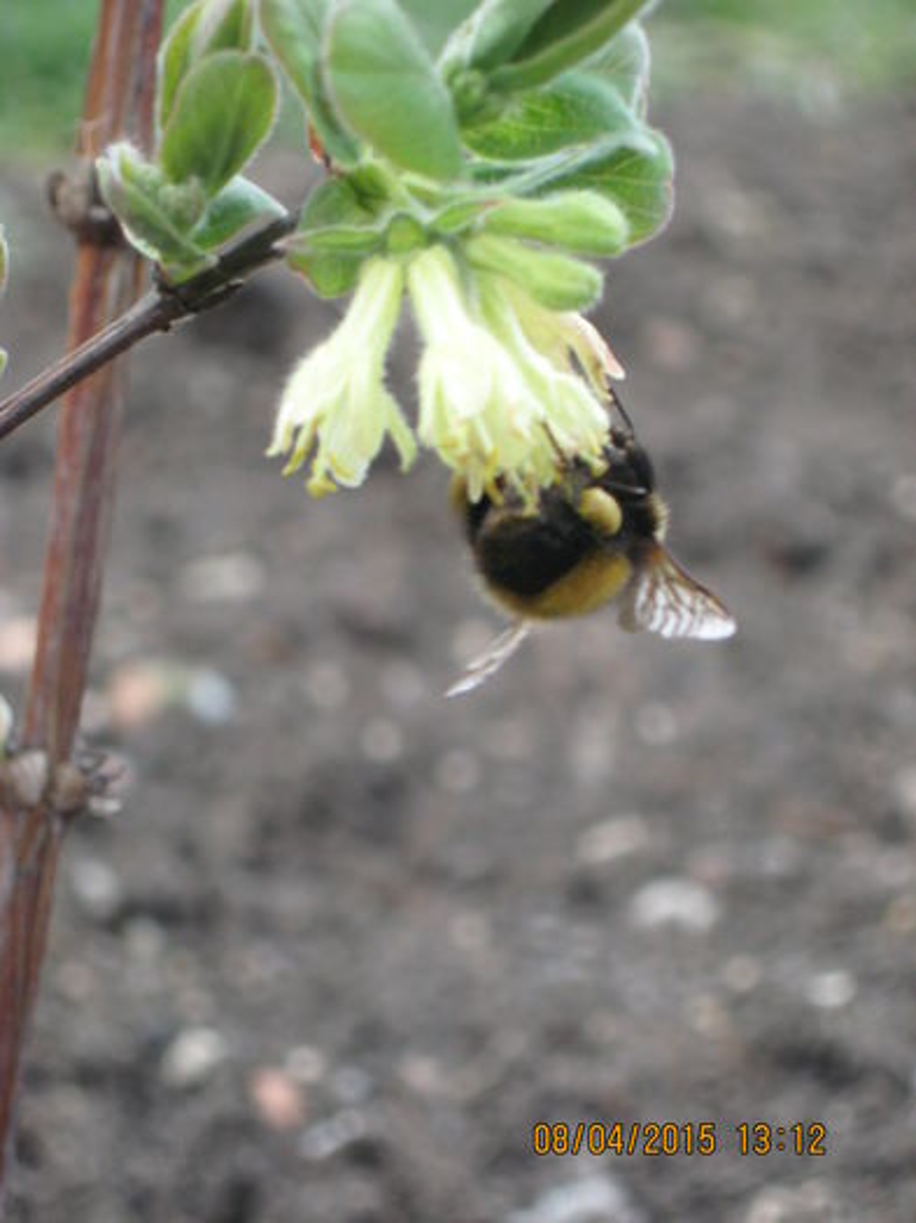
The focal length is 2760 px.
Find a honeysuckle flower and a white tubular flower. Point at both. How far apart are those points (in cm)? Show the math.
Honeysuckle flower: at (495, 383), depth ≈ 18.5 cm
White tubular flower: at (346, 392), depth ≈ 18.7 cm
Gap across the image ≈ 1.0 cm
Depth gap = 18.7 - 18.5 = 0.2 cm
Total distance = √(gap across the image² + depth gap²) = √(1.0² + 0.2²) = 1.0 cm
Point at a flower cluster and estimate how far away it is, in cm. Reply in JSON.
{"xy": [464, 378], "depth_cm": 18.4}
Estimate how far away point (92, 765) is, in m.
0.23
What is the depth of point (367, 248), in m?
0.19
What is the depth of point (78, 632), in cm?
23.3
